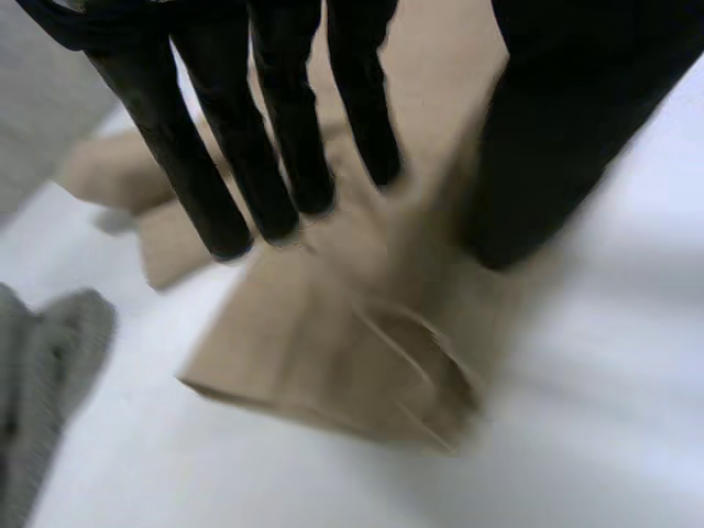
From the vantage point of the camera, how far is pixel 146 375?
29.2 centimetres

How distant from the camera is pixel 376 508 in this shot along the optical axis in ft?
0.61

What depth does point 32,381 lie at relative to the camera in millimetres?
292

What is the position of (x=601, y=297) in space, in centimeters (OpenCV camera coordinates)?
(11.5, 1.4, 19.9)

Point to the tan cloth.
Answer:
[330, 353]

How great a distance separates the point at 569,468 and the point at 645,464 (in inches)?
1.02

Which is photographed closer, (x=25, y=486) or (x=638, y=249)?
(x=638, y=249)

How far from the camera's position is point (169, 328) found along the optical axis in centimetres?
31.1

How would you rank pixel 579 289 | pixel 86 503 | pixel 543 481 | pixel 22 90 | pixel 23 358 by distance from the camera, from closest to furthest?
pixel 543 481 → pixel 579 289 → pixel 86 503 → pixel 23 358 → pixel 22 90

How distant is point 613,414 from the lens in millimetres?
169

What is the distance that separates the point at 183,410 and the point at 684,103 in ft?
1.14

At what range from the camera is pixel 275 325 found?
256 mm

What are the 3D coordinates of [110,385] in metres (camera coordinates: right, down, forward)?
(-0.171, 0.083, 0.303)

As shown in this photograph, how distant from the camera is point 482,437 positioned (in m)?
0.19

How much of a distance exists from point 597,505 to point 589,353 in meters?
0.06

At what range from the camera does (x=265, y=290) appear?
0.28 meters

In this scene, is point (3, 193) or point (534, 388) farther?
point (3, 193)

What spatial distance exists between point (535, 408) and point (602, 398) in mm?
26
